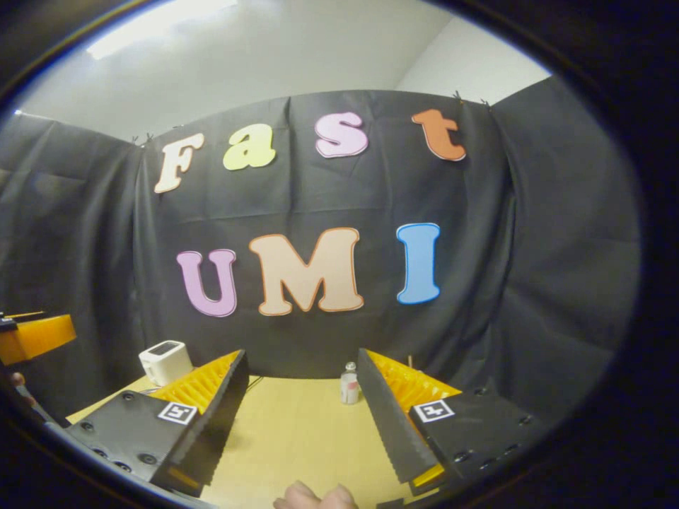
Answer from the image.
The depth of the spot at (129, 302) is 63 centimeters.
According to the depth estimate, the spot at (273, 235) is 67 centimeters from the camera.
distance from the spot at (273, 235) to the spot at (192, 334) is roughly 59 centimeters
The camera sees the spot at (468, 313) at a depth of 72 centimeters.
